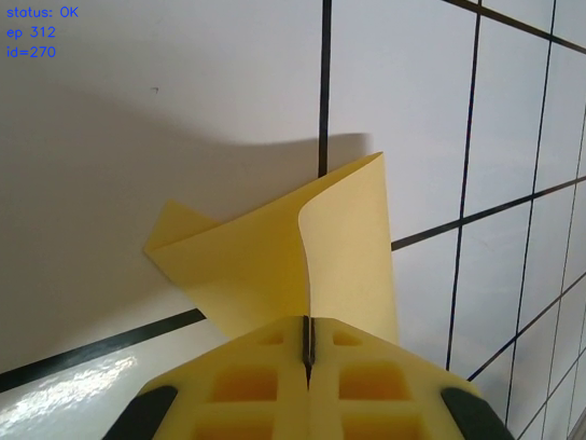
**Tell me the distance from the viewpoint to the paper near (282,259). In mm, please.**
119 millimeters

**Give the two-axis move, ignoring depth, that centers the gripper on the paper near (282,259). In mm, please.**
left: 7 millimeters, then up: 0 millimeters

